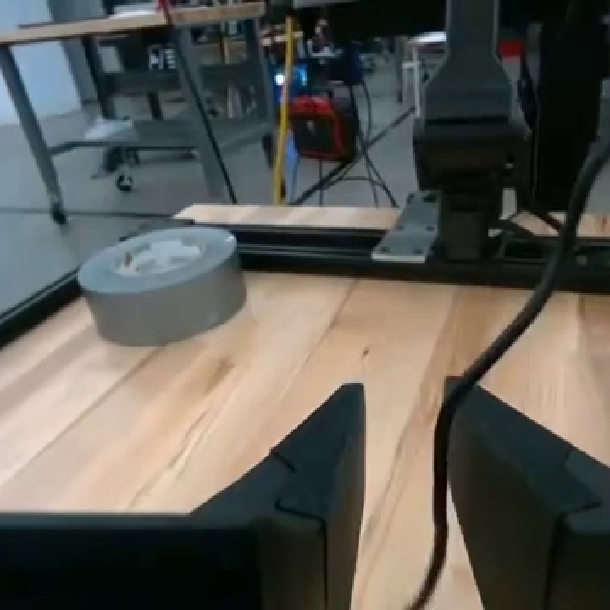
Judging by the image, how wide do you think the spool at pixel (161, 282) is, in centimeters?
12.5
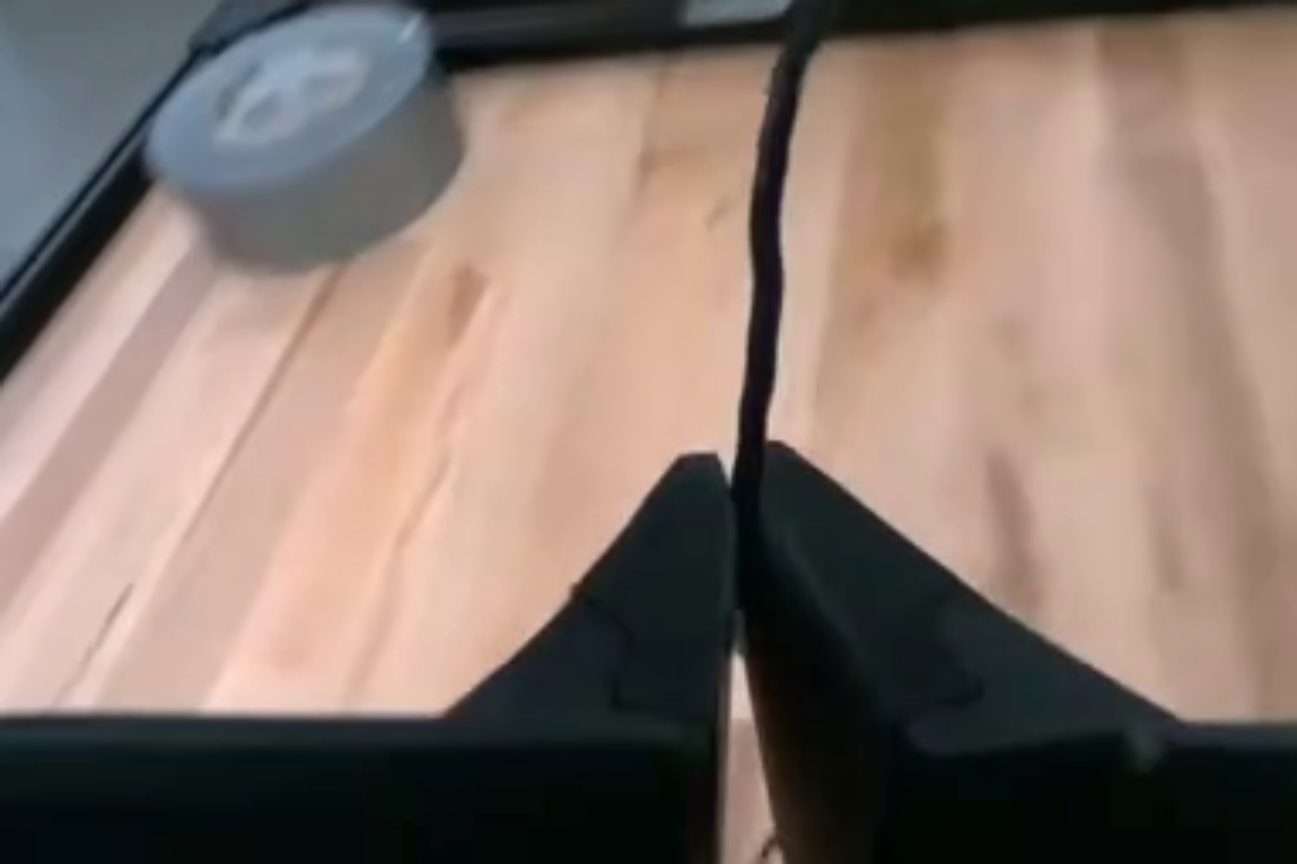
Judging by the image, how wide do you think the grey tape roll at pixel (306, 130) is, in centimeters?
12.2
